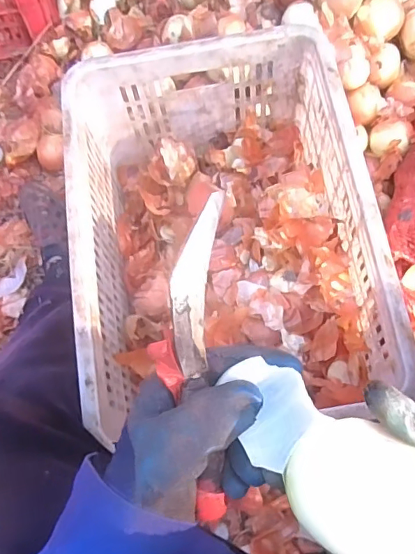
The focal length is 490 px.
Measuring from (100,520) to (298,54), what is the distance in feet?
2.156

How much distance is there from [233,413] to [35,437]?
10.70 inches

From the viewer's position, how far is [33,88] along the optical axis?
100.2cm

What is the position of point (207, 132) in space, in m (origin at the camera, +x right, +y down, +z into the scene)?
(0.001, -0.240, 0.838)

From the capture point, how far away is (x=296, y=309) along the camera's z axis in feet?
2.112

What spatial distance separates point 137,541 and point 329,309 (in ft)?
1.352

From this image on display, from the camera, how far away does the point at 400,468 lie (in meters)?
0.250

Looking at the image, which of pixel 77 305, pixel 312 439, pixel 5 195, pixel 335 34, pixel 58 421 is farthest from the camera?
pixel 5 195

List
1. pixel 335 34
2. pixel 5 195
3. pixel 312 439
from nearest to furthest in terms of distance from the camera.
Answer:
pixel 312 439
pixel 335 34
pixel 5 195

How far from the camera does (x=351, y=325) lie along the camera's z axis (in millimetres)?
631

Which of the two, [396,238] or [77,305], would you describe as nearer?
[77,305]

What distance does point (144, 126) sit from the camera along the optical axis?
809mm

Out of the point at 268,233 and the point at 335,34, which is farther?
the point at 335,34

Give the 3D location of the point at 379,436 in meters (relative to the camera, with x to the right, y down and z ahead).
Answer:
(0.094, 0.087, 0.258)

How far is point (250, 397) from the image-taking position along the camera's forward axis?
0.279 meters

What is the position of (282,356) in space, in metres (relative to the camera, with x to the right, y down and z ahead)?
(0.047, 0.050, 0.299)

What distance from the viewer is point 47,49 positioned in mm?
1009

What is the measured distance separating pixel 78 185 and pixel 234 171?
271 mm

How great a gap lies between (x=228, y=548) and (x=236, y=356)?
22.6 centimetres

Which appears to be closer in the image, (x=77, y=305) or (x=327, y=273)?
(x=77, y=305)

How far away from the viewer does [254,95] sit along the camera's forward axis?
2.549ft

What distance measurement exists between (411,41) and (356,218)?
0.447 meters

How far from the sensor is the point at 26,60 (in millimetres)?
998
